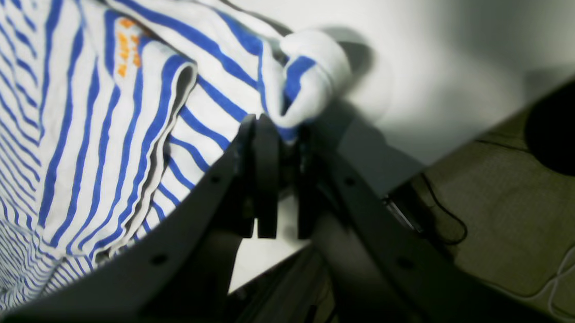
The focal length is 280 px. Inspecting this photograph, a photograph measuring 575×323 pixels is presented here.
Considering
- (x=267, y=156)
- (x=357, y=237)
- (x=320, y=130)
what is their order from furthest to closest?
(x=320, y=130) > (x=267, y=156) > (x=357, y=237)

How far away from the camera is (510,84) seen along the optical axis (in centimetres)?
9.4

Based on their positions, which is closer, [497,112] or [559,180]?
[497,112]

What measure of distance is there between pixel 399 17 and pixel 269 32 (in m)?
0.051

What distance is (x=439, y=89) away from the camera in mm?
103

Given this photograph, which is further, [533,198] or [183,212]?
[533,198]

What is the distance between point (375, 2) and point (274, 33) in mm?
41

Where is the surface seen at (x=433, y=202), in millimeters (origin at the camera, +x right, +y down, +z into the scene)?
(422, 119, 827)

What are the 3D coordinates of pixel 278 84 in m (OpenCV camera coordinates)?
(-0.003, -0.028, 0.102)

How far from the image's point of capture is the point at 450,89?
10.1 centimetres

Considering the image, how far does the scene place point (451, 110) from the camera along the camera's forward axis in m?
0.103

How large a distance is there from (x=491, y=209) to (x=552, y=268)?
0.707 ft

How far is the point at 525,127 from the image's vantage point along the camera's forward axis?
2.175 feet

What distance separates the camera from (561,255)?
73.4 centimetres

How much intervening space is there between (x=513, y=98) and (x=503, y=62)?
12mm

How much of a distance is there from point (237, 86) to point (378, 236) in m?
0.087

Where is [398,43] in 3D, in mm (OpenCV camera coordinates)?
(40, -43, 103)

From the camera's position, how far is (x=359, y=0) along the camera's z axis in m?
0.103

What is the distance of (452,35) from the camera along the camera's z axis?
9.5 centimetres

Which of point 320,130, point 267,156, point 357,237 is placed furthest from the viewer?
point 320,130

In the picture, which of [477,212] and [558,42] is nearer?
[558,42]

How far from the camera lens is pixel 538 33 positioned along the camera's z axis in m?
0.086

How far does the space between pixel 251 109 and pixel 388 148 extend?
5.9 centimetres
